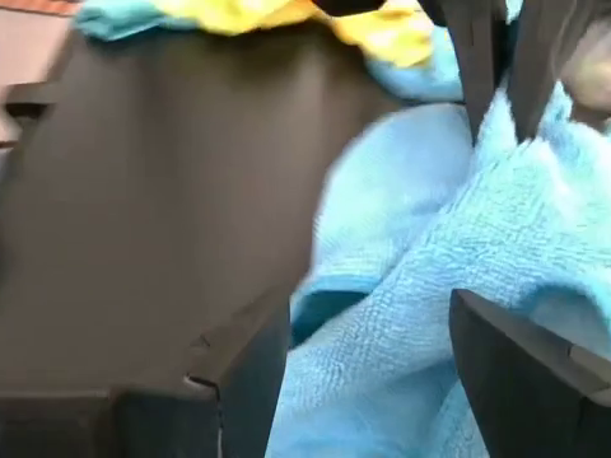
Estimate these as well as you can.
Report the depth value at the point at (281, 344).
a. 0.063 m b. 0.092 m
b.
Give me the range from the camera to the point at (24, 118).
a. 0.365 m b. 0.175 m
a.
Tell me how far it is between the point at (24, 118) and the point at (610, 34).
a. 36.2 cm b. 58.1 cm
b.
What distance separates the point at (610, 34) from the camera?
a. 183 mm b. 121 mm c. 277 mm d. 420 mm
d.
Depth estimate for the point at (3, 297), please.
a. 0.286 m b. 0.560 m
a.
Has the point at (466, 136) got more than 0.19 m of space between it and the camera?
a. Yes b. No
b.
